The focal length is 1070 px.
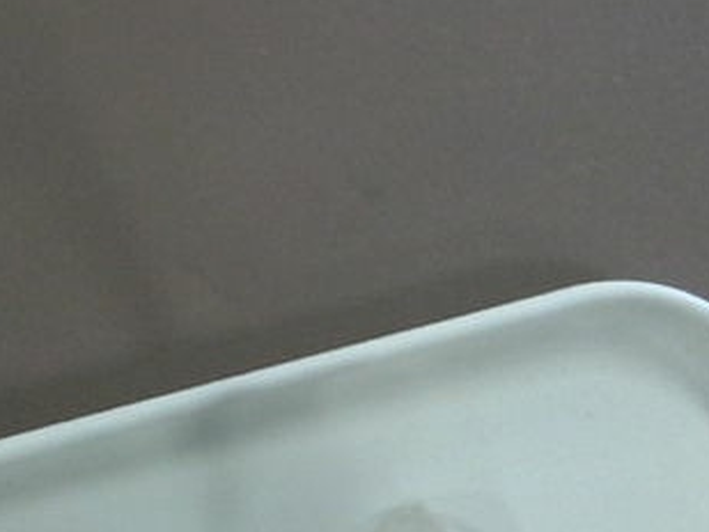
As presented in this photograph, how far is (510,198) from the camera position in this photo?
195 mm

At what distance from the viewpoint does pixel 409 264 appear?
192mm

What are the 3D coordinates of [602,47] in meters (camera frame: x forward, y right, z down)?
(0.198, 0.046, -0.041)

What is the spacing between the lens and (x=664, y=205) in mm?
200

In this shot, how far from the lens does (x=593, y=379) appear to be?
0.195 metres

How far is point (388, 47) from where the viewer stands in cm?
19.2

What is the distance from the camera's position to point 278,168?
18.8cm

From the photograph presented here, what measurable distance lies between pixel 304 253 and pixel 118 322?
0.113 ft

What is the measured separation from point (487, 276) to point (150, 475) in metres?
0.069

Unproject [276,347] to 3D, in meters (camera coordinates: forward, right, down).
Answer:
(0.188, -0.014, 0.014)

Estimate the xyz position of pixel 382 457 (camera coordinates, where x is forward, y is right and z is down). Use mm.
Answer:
(188, 5, 33)

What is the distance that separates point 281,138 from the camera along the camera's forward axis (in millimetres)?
188

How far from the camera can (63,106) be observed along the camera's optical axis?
182 millimetres

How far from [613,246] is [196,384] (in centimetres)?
7.9

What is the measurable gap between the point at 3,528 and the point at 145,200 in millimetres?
60

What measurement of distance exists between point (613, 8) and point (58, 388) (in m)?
0.122

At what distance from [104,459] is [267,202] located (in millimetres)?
52

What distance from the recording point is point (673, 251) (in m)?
0.200
